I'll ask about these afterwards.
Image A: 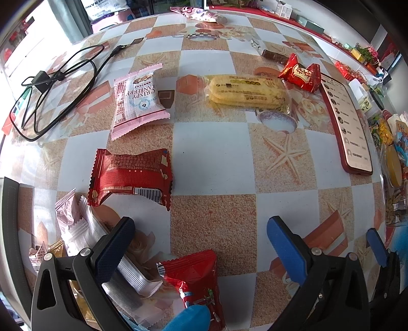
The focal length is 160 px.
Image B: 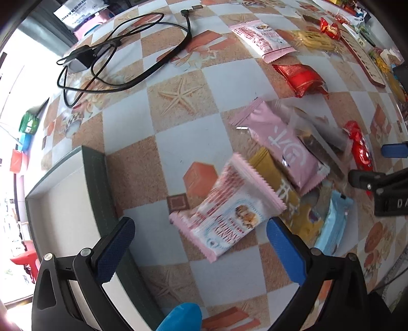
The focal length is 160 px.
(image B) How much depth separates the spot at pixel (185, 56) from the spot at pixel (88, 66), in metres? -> 0.032 m
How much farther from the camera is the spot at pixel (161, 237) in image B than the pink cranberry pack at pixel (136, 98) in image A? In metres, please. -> 0.061 m
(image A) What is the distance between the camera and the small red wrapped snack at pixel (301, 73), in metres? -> 0.110 m
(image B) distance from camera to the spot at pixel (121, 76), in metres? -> 0.199 m
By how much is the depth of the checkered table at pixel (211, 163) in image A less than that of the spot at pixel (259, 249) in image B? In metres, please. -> 0.043 m
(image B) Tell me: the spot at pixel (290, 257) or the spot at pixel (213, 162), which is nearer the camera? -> The spot at pixel (290, 257)
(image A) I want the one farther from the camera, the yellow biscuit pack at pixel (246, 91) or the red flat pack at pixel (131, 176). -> The yellow biscuit pack
